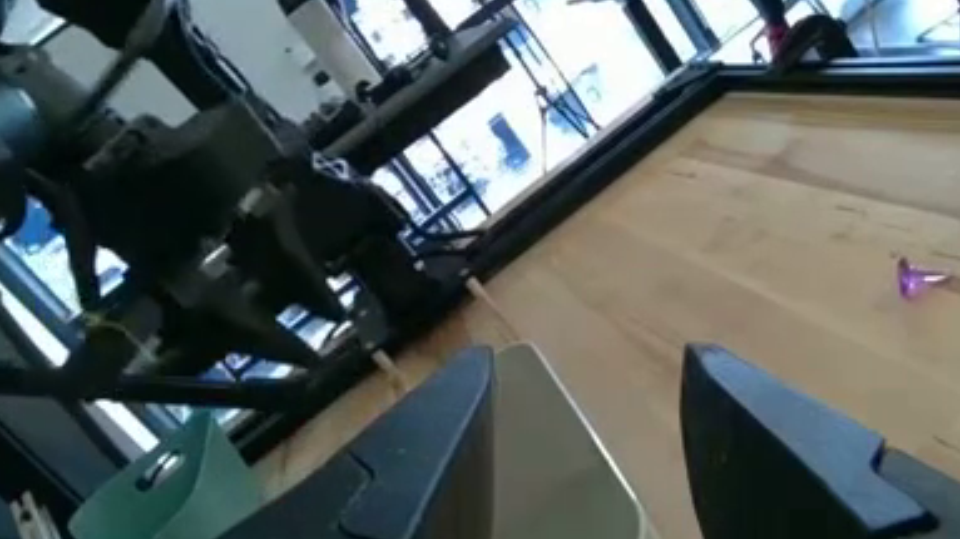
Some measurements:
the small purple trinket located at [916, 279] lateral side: Right.
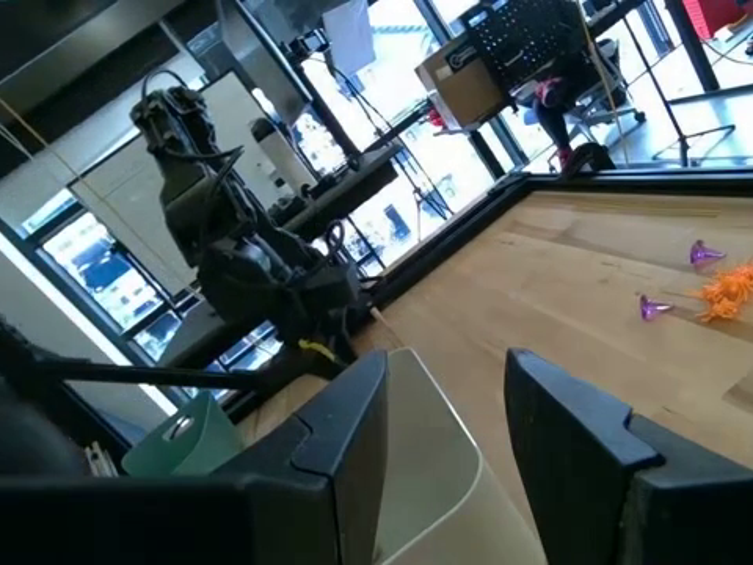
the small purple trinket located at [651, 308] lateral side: Right.
